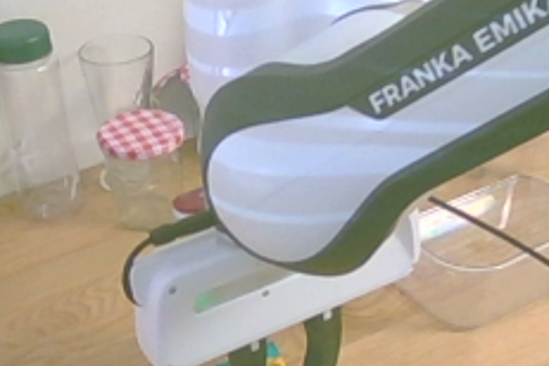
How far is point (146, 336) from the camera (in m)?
0.57
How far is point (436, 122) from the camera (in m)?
0.35
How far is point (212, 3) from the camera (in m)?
0.48
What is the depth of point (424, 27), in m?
0.34
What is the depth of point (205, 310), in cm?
56.8
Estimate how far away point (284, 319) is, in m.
0.60
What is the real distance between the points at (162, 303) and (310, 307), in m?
0.11
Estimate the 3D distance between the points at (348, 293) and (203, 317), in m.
0.11
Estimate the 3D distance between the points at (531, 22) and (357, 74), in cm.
6.9
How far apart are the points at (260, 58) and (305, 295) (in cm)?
17.8
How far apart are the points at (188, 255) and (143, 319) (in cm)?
5.0
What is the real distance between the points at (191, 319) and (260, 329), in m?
0.05
